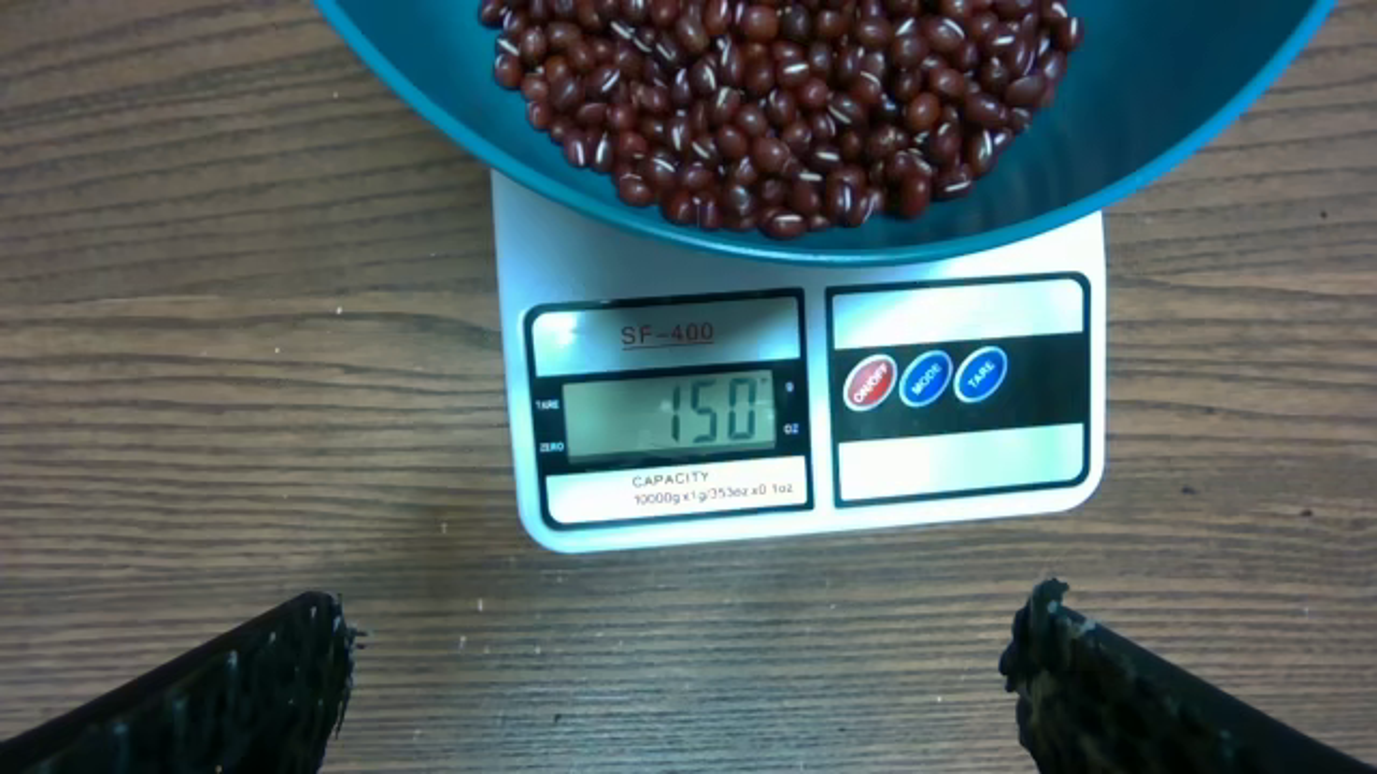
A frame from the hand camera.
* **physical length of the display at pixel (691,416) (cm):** 5.1
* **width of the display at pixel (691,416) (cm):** 1.9
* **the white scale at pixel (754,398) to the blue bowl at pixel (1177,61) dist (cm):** 10.5
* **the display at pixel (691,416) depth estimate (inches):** 6.9
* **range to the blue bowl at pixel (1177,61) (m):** 0.113
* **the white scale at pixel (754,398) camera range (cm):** 17.5
